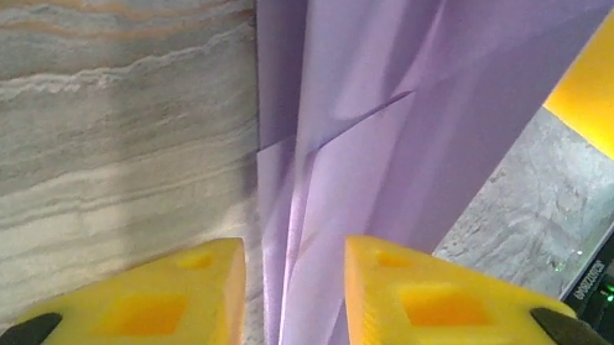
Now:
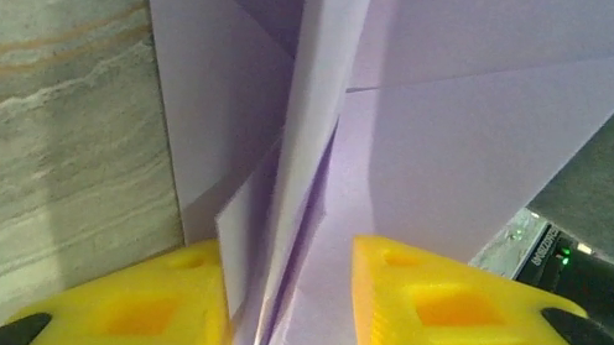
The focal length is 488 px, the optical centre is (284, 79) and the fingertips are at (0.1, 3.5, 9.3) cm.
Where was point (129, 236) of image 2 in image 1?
[220, 189]
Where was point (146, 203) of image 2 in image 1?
[235, 162]
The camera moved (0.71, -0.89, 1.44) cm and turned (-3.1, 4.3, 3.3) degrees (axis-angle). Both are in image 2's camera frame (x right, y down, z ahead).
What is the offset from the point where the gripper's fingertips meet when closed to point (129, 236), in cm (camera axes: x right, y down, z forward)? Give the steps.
Same point in image 1: (220, 189)
Lens distortion: small
Without the rotation = (220, 189) rotated by (3.1, -4.3, -3.3) degrees = (189, 167)
Shift in y = 167 - 236 = -69 px
Pixels from centre = 167 - 79 = 88 px
Depth = (focal length * move down - pixels from centre * move ahead) / shift = (488 * (-0.89) - 88 * 1.44) / (-69) = (-434.32 - 126.72) / (-69) = -561.04 / (-69) = 8.1 cm
Right of the camera = (x - centre x) * depth / focal length = (129 - 284) * 8.1 / 488 = -2.6 cm
Down from the camera = (y - centre y) * depth / focal length = (236 - 79) * 8.1 / 488 = 2.6 cm
From the fingertips = (right, down, depth) - fingertips = (-2.6, 2.6, 8.1) - (0.1, 3.5, 9.3) = (-2.7, -0.9, -1.2) cm
If I closed now, would that point be between the fingertips? maybe
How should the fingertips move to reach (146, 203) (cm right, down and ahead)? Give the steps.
Same point in image 1: (235, 162)
Lens distortion: small
Without the rotation = (235, 162) rotated by (3.1, -4.3, -3.3) degrees = (202, 139)
Shift in y = 139 - 203 = -64 px
Pixels from centre = 139 - 79 = 60 px
Depth = (focal length * move down - pixels from centre * move ahead) / shift = (488 * (-0.89) - 60 * 1.44) / (-64) = (-434.32 - 86.4) / (-64) = -520.72 / (-64) = 8.1 cm
Right of the camera = (x - centre x) * depth / focal length = (146 - 284) * 8.1 / 488 = -2.3 cm
Down from the camera = (y - centre y) * depth / focal length = (203 - 79) * 8.1 / 488 = 2.1 cm
From the fingertips = (right, down, depth) - fingertips = (-2.3, 2.1, 8.1) - (0.1, 3.5, 9.3) = (-2.4, -1.4, -1.2) cm
If I closed now, would that point be between the fingertips? no
